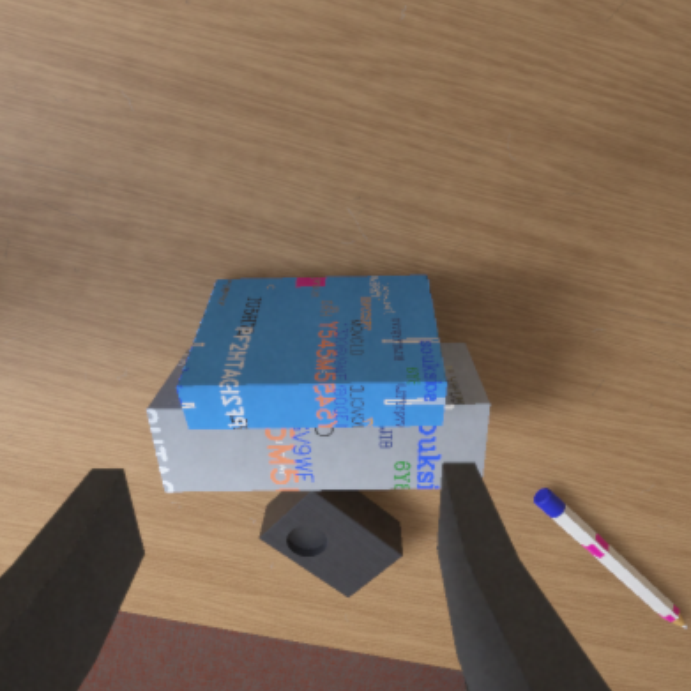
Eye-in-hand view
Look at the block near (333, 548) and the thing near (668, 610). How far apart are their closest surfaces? approx. 2.9 in
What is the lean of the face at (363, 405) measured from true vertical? approx. 77 deg
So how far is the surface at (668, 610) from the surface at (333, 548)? approx. 8.1 in
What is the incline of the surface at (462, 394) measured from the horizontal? approx. 89 deg
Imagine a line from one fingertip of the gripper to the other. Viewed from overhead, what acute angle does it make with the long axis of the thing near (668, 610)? approx. 45 deg
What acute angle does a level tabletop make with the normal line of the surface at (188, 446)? approx. 90 deg
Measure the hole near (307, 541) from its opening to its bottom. approx. 0.2 in
